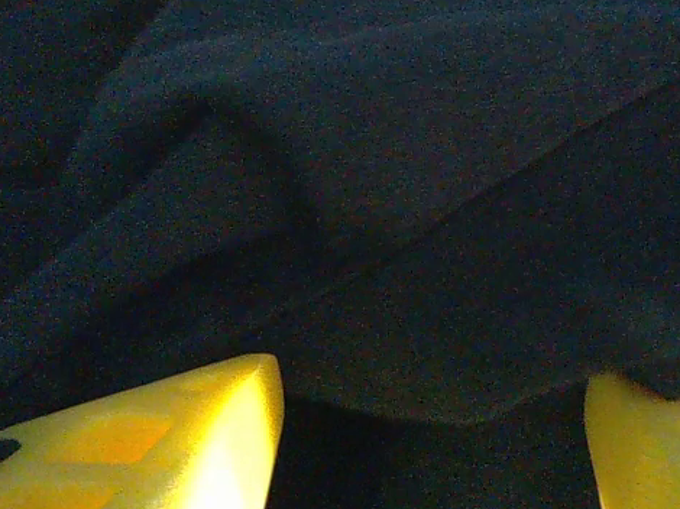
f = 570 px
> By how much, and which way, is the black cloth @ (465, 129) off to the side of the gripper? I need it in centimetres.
I'd say 0.4 cm to the right.
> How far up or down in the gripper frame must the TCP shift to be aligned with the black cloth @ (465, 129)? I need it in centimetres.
4.4 cm up in the wrist view.
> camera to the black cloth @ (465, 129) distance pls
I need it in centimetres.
I'd estimate 7.7 cm.
